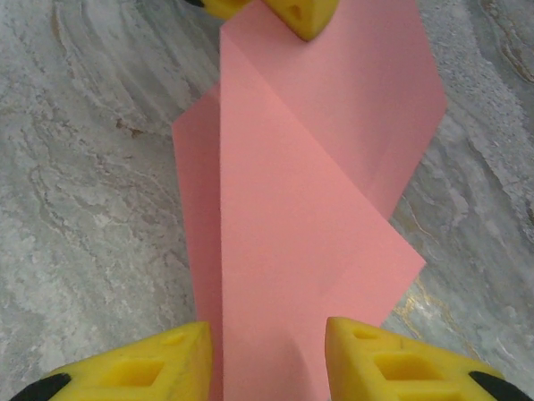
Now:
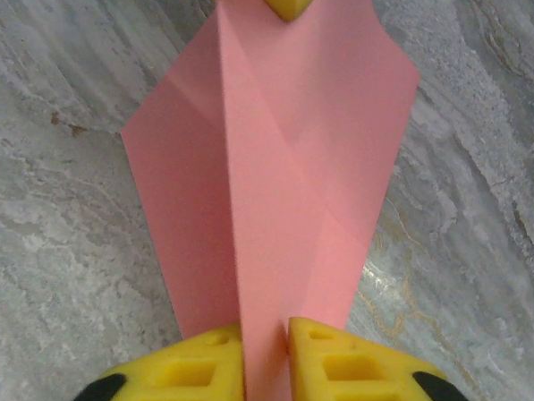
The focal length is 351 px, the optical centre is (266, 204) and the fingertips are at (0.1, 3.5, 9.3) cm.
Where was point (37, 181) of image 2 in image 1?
[104, 172]
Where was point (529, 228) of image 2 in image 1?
out of view
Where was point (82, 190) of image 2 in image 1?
[139, 180]
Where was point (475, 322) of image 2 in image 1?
[484, 308]
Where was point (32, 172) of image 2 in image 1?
[101, 165]
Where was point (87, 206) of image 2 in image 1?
[142, 193]
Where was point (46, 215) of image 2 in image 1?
[111, 199]
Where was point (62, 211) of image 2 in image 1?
[123, 196]
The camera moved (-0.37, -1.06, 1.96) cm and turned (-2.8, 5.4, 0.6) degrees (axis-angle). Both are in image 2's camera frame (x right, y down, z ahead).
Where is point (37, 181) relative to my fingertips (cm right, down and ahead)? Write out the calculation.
Same point in image 1: (104, 172)
Lens distortion: small
Without the rotation = (104, 172) rotated by (2.8, -5.4, -0.6) degrees = (60, 155)
Shift in y = 155 - 181 = -26 px
Pixels from centre = 155 - 204 = -49 px
Depth = (focal length · move down - pixels from centre · move ahead) / shift = (351 · (-1.06) - (-49) · 1.96) / (-26) = (-372.06 - (-96.04)) / (-26) = -276.02 / (-26) = 10.6 cm
Right of the camera = (x - centre x) · depth / focal length = (37 - 266) · 10.6 / 351 = -6.9 cm
Down from the camera = (y - centre y) · depth / focal length = (181 - 204) · 10.6 / 351 = -0.7 cm
From the fingertips = (right, down, depth) - fingertips = (-6.9, -0.7, 10.6) - (0.1, 3.5, 9.3) = (-7.0, -4.2, 1.3) cm
Between the fingers? no
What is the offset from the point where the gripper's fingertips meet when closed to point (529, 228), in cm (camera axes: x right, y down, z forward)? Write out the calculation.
Same point in image 1: out of view, so can't triangulate
Depth by eye ≈ 15.9 cm
Right of the camera ≈ 12.1 cm
Down from the camera ≈ 1.1 cm
From the fingertips = (right, down, depth) - fingertips = (12.1, 1.1, 15.9) - (0.1, 3.5, 9.3) = (12.0, -2.4, 6.6) cm
Between the fingers? no
